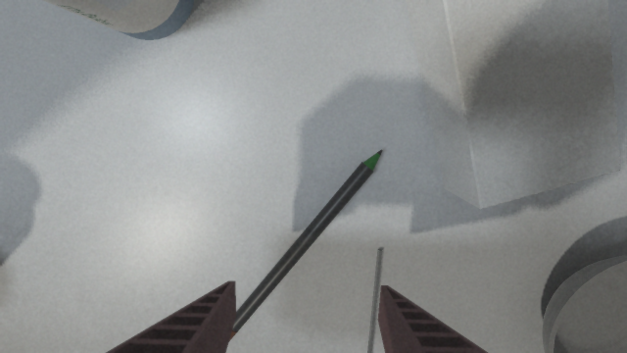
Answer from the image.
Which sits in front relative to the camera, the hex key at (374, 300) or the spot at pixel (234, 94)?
The spot at pixel (234, 94) is nearer.
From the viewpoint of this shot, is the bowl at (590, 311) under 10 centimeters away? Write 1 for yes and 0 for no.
0
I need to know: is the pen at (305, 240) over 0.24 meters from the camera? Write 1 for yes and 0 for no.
0
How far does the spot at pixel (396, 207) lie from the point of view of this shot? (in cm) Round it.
Its depth is about 17 centimeters.
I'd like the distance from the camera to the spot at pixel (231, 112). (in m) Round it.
Looks like 0.16 meters.
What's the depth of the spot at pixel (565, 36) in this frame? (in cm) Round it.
Around 12 centimeters.
